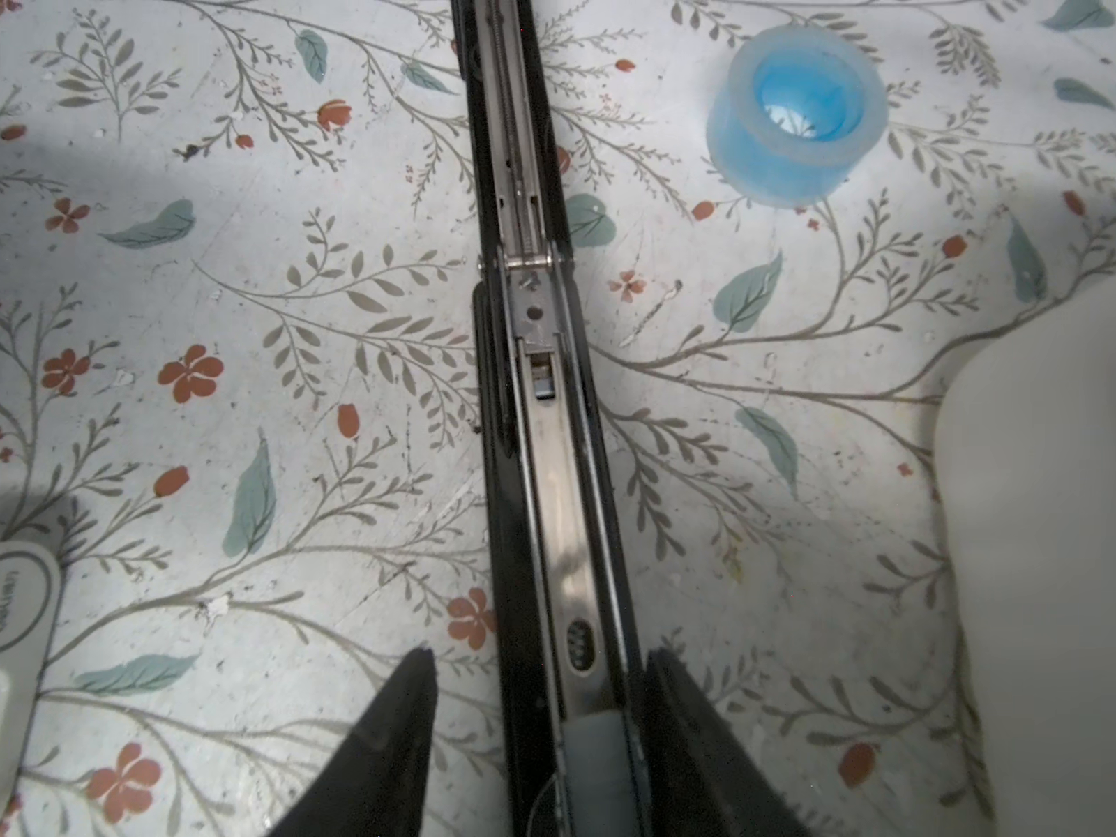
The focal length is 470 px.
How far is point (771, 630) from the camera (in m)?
0.125
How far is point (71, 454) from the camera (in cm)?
13.1
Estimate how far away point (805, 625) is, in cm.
12.5
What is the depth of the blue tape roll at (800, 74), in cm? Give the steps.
Real span ≈ 4.8 cm
Edge pixels: (733, 62), (852, 167)
Apparent span = √((852 - 733)² + (167 - 62)²) = 159 px
Depth = focal length × real span / apparent span = 470 × 4.8 / 159 = 14.2 cm
